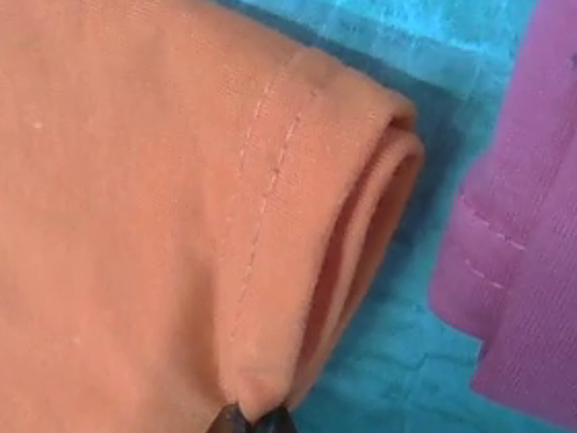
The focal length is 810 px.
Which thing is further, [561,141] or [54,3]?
[54,3]

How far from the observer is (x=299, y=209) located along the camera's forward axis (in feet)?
0.379

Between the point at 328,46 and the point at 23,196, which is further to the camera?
the point at 23,196

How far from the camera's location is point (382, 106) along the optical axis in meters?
0.109

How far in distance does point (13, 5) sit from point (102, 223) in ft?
0.122

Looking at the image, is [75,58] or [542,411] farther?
[75,58]

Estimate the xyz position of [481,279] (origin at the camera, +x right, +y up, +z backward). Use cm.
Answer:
(2.6, -0.9, -10.9)

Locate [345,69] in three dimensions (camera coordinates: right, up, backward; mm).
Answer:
(8, 20, -116)

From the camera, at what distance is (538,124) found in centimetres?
9.8

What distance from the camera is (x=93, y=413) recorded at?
0.156 metres

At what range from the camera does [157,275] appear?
13.9 centimetres

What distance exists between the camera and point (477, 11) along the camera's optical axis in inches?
4.53

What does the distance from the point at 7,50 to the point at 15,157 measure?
1.9cm

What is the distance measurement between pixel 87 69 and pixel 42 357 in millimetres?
59

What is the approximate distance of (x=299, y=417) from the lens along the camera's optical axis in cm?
14.6

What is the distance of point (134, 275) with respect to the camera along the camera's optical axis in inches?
5.56

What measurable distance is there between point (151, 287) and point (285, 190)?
0.037 meters

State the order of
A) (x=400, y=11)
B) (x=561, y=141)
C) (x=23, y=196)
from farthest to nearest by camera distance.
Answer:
1. (x=23, y=196)
2. (x=400, y=11)
3. (x=561, y=141)

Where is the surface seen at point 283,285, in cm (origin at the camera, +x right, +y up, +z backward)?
(-0.1, -1.0, -12.1)

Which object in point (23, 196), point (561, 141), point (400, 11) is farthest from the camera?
point (23, 196)

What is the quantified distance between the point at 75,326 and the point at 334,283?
0.058m

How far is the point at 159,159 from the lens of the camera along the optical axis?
0.132 meters
